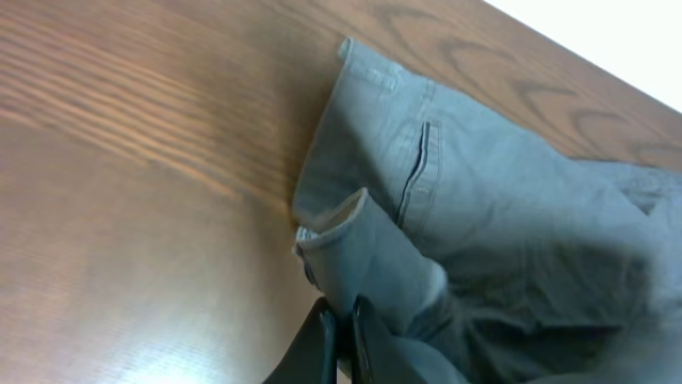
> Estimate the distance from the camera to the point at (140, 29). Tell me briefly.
Around 30.2 centimeters.
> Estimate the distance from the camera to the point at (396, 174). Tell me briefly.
Around 34.9 centimeters.
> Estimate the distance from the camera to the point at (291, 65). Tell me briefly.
Around 34.0 centimeters.
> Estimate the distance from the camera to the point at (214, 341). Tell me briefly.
Around 27.1 centimeters.
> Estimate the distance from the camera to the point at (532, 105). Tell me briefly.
Around 43.4 centimeters.
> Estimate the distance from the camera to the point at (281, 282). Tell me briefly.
Around 29.6 centimeters.
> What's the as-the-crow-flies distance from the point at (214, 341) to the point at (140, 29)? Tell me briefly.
Straight line: 27.4 centimeters.
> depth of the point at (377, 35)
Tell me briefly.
Estimated at 38.1 centimeters.
